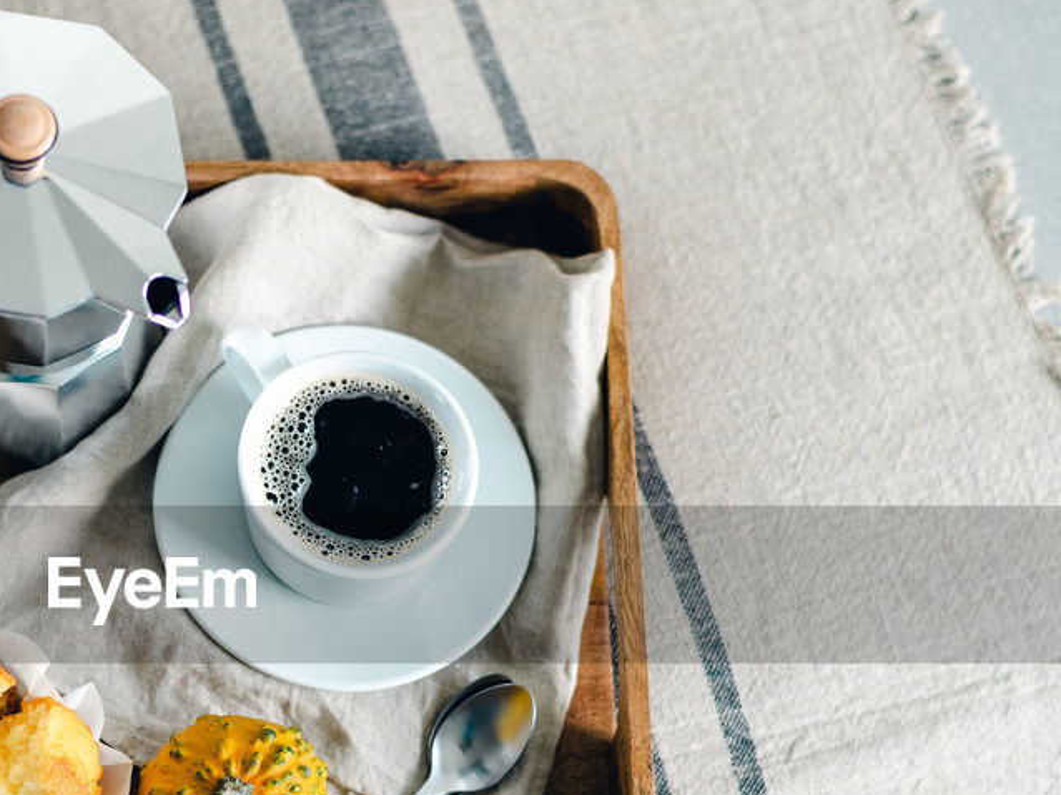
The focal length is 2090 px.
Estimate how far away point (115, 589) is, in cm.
78.5
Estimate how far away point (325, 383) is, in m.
0.765
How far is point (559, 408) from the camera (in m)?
0.788
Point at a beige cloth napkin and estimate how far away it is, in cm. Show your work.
Position in the image: (283, 290)
Opposite edges: (117, 744), (526, 251)
Size in the image = sqrt((526 - 117)**2 + (744 - 251)**2) = 641 px
Physical size ~ 24.1 cm
Depth = focal length * physical size / size in the image = 2090 * 24.1 / 641 = 78.6 cm
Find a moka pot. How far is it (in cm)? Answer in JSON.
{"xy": [10, 213], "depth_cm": 68.3}
